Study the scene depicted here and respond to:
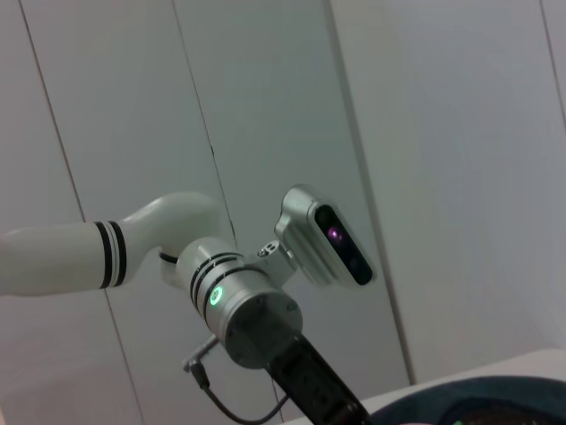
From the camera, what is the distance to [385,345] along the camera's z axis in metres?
1.436

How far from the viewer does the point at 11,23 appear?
1.356 m

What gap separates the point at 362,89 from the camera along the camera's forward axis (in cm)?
121.7

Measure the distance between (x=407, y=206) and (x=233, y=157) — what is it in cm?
48.0

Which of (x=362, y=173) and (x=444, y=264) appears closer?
(x=444, y=264)

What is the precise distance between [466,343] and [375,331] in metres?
0.433

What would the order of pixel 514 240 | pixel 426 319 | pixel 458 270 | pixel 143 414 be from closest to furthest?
pixel 514 240
pixel 458 270
pixel 426 319
pixel 143 414

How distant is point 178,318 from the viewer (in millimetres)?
1443

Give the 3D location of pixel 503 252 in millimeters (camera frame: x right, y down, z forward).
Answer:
(315, 57, 776)

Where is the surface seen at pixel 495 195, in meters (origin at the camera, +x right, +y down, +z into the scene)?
(0.294, -0.023, 0.751)

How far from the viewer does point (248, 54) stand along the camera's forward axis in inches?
53.20

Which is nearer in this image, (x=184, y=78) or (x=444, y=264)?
(x=444, y=264)

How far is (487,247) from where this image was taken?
0.821 m

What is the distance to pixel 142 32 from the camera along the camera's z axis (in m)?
1.353

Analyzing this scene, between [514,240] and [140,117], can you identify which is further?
[140,117]

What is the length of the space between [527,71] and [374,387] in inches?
41.45

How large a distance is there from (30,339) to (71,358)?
0.116m

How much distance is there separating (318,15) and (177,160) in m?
0.501

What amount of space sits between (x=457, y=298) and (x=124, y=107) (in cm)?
91.5

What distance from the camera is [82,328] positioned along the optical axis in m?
1.452

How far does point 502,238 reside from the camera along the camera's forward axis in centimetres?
76.7

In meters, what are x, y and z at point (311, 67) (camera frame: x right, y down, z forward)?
(0.070, -0.360, 1.351)

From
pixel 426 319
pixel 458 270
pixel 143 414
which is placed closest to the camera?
pixel 458 270
